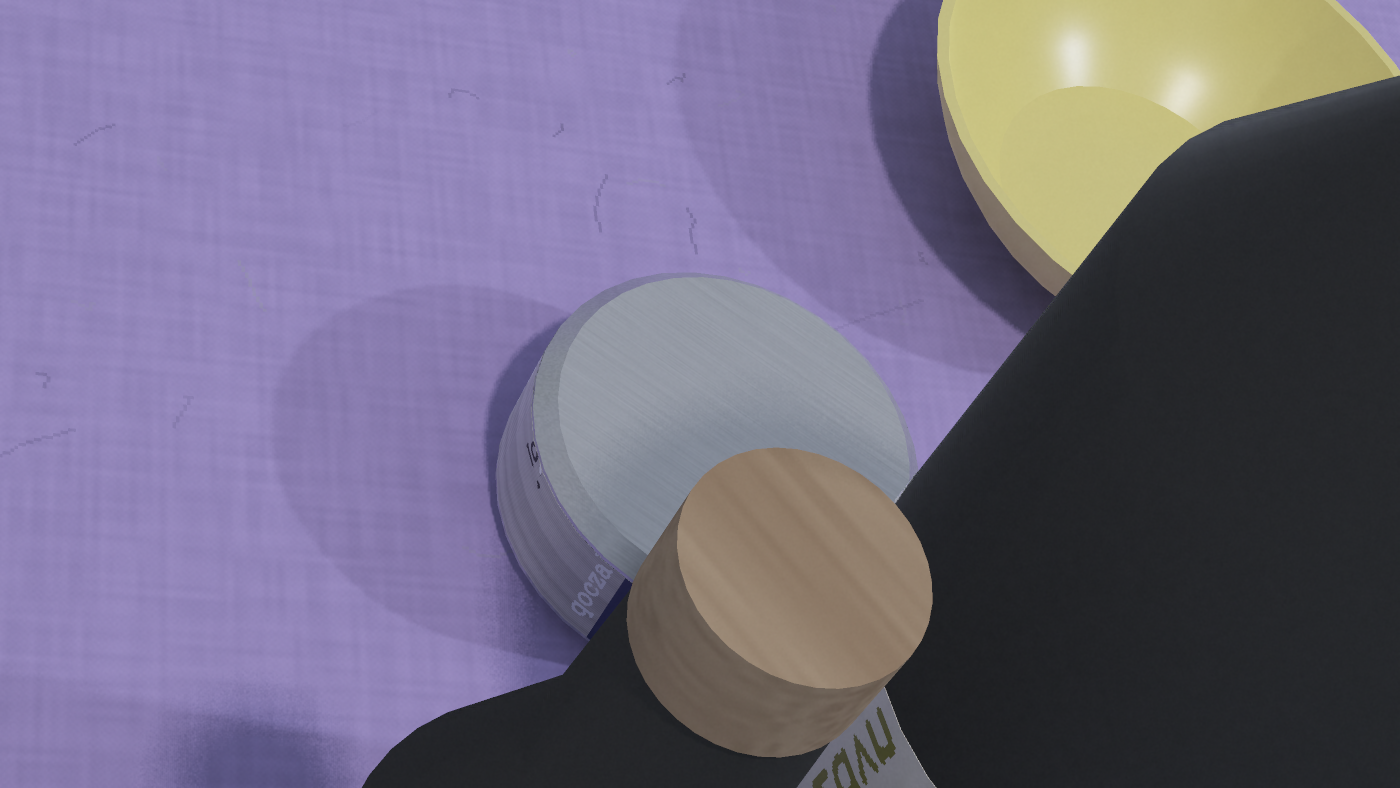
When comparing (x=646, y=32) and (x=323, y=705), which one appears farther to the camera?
(x=646, y=32)

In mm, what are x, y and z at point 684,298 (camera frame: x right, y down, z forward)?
(-3, -20, 567)

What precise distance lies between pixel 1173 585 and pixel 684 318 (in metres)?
0.25

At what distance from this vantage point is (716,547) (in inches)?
11.46

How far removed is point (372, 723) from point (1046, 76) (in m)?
0.26

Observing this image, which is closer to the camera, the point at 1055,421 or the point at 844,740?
the point at 1055,421

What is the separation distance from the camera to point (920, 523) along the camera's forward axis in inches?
14.90

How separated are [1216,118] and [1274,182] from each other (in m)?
0.38

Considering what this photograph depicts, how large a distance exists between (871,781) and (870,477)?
0.570 feet

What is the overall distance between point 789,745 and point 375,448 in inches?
10.93

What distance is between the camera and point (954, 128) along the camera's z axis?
620 millimetres

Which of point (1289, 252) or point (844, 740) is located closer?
point (1289, 252)

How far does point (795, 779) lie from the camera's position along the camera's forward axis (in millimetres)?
312

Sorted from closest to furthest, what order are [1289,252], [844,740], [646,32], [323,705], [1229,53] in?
[1289,252], [844,740], [323,705], [646,32], [1229,53]

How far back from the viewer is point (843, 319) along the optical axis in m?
0.63

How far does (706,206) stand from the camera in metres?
0.63

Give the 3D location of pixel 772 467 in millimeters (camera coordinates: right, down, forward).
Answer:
(8, 8, 300)

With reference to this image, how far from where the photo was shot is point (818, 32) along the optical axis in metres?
0.68

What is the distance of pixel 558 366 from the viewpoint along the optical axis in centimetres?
54.7

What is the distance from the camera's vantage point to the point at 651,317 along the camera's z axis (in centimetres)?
56.1

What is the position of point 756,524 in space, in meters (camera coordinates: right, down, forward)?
(0.006, 0.014, 0.295)

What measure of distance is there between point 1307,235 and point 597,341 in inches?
10.10

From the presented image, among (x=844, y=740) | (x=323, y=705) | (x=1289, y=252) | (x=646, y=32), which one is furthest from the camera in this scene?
(x=646, y=32)
